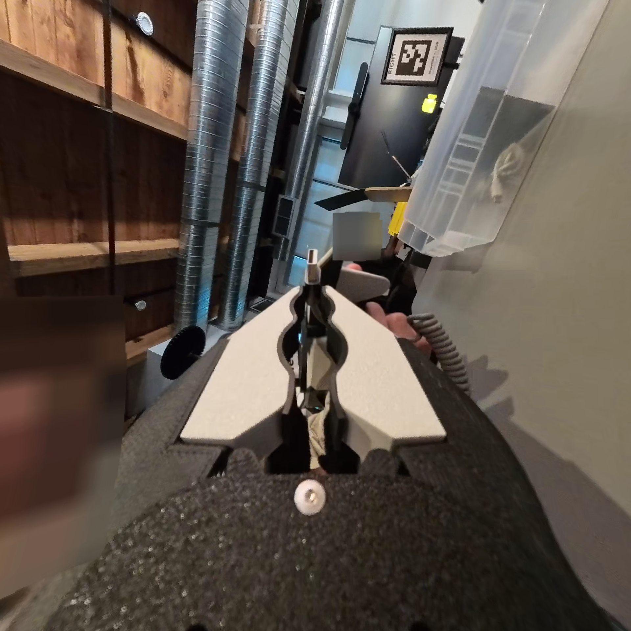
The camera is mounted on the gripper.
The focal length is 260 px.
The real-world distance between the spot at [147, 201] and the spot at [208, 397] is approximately 361.0 cm.
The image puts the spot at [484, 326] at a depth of 23.7 cm.
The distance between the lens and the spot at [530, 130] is 26.6 cm.
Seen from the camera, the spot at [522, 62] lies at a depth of 25.5 cm.
